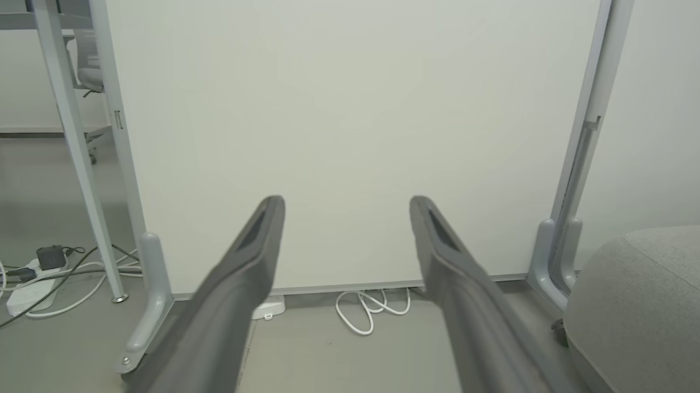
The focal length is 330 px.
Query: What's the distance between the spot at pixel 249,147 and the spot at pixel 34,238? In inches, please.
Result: 45.3in
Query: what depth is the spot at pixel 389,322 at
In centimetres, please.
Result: 84.1cm
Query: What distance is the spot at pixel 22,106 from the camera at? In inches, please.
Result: 104.8in
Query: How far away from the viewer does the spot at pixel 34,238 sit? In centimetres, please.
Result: 122.8cm
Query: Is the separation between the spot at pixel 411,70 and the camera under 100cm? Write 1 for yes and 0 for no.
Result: 1
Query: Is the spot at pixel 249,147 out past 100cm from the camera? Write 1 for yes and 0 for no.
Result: 0
